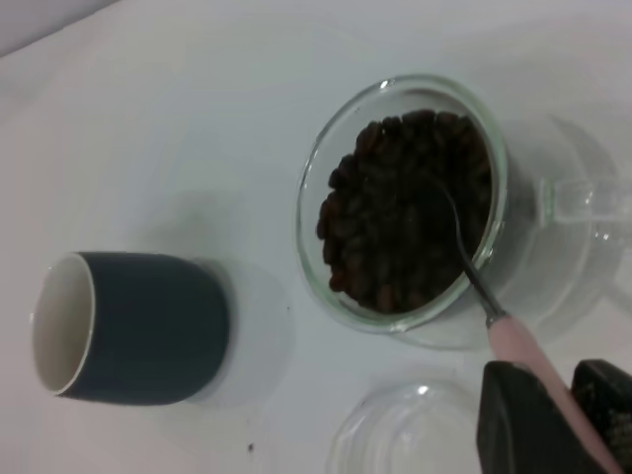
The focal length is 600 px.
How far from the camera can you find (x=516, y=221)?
0.806 ft

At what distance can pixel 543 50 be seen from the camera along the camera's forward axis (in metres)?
0.26

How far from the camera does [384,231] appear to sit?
211 mm

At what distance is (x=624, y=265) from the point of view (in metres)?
0.22

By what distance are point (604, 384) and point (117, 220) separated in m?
0.44

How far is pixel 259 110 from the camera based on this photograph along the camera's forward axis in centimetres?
38.8

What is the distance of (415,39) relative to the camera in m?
0.31

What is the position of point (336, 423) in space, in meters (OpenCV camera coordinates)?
(0.013, 0.091, 0.302)

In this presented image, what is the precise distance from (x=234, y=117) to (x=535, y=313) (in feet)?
0.80

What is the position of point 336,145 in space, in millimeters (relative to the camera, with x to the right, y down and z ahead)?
(10, -38, 236)

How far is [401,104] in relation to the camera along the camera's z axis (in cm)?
22.7

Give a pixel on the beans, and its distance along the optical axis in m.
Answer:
(395, 227), 0.209 m

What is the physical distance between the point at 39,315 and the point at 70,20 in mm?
392

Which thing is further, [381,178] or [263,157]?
[263,157]

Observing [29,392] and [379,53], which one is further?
[29,392]

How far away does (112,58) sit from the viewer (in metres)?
0.55

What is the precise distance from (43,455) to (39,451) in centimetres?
1.2

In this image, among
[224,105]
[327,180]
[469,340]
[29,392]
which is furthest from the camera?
[29,392]
